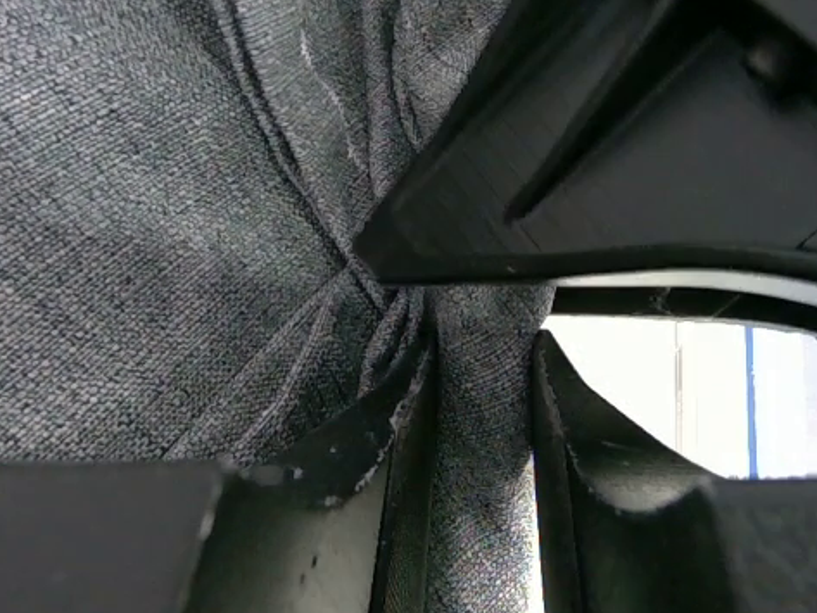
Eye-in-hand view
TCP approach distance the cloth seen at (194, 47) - 27 mm
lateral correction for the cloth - left
